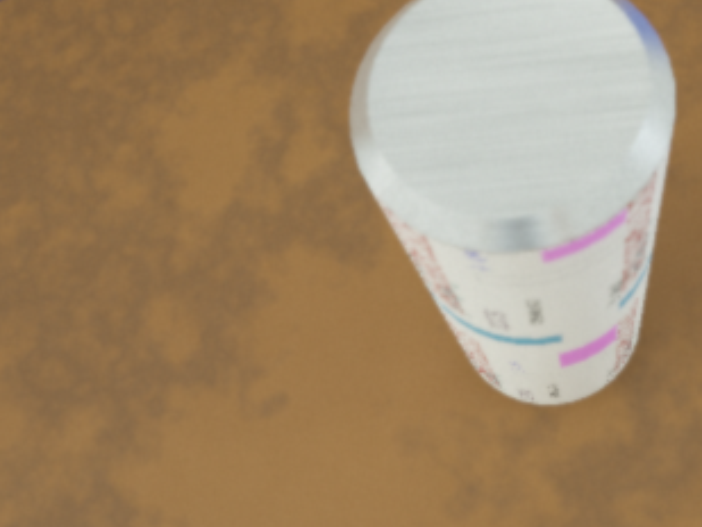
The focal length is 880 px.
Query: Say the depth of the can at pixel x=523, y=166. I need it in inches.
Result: 5.2
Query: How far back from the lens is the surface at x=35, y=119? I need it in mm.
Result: 333
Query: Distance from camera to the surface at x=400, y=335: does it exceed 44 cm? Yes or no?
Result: no
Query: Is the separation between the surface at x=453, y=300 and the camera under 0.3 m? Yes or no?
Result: yes
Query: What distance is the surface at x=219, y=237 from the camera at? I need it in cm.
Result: 29.7
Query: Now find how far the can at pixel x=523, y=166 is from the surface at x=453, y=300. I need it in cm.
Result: 4.6
